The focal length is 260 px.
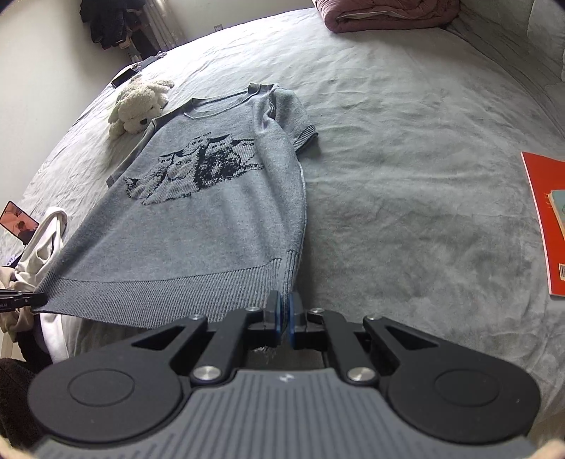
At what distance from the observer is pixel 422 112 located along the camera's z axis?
1.230 ft

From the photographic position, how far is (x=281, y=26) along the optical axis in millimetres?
907

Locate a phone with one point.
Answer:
[19, 221]

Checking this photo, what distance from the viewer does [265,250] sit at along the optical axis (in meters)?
0.28

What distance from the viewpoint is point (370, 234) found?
28.8 centimetres

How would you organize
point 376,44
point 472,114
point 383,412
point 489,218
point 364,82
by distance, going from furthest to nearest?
point 376,44
point 364,82
point 472,114
point 489,218
point 383,412

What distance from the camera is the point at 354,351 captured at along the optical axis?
0.218ft

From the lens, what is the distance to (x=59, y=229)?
0.45 m

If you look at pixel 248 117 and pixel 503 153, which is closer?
pixel 503 153

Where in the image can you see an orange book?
(543, 218)

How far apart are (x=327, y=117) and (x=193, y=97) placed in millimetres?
379

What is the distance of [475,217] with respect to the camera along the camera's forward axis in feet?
0.84

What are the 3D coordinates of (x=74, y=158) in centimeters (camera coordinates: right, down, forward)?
(-81.5, -29.6, 74.6)

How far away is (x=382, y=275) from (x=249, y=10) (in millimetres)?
2712

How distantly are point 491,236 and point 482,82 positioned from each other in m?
0.41

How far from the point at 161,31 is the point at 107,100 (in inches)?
59.28

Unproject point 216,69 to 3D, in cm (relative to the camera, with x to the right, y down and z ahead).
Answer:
(-22.9, -56.0, 74.3)

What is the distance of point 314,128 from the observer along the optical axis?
390mm

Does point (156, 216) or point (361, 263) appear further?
point (156, 216)
